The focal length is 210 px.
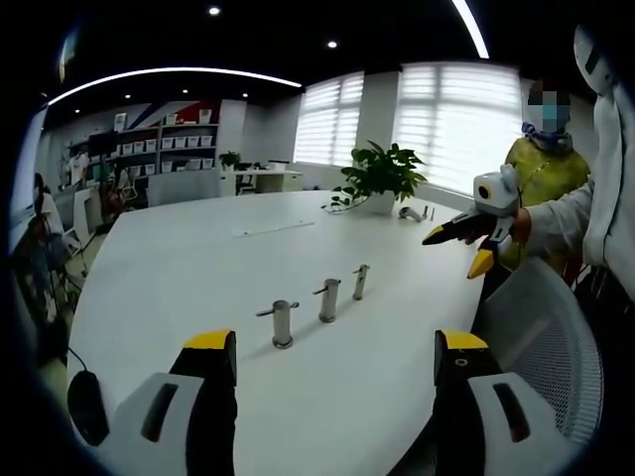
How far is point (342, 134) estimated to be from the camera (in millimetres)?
3168

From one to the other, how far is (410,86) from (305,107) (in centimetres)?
236.3

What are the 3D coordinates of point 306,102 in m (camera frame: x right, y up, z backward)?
(-0.545, 2.890, -3.659)

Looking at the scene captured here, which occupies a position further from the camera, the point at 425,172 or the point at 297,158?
the point at 297,158

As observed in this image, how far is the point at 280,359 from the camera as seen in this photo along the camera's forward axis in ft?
0.709

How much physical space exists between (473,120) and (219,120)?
16.756ft

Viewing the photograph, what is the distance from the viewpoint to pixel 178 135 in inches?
130.70

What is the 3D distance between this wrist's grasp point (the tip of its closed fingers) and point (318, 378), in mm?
127

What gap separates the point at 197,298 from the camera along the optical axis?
0.283m

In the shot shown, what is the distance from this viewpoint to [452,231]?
30.5 centimetres

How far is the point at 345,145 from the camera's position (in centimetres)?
315.6

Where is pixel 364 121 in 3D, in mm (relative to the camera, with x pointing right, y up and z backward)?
(481, 1786, -2739)

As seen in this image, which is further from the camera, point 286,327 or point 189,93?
point 189,93

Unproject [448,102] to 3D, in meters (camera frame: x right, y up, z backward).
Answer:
(1.406, 1.674, -1.829)

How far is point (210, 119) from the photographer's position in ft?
12.307

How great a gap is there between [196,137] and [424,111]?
4.581 m

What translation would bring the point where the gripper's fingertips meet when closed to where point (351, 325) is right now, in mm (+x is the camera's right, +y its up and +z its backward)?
(25, -65, -174)

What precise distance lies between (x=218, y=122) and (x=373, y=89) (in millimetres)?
3665

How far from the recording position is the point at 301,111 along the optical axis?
3777 millimetres

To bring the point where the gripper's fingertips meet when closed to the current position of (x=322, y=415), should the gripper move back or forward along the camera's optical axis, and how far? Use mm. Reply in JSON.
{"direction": "forward", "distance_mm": 39}

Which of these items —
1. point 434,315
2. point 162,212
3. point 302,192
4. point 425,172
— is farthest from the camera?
point 425,172

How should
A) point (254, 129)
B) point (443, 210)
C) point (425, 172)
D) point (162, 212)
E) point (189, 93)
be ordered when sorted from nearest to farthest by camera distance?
point (162, 212), point (443, 210), point (425, 172), point (189, 93), point (254, 129)

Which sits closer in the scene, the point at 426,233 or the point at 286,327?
the point at 286,327

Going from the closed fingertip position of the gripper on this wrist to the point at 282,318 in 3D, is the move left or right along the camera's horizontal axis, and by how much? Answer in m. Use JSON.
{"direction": "left", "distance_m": 0.059}

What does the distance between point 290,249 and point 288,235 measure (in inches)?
3.91

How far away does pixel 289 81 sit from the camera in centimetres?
317.9

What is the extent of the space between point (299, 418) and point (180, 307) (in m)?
0.241
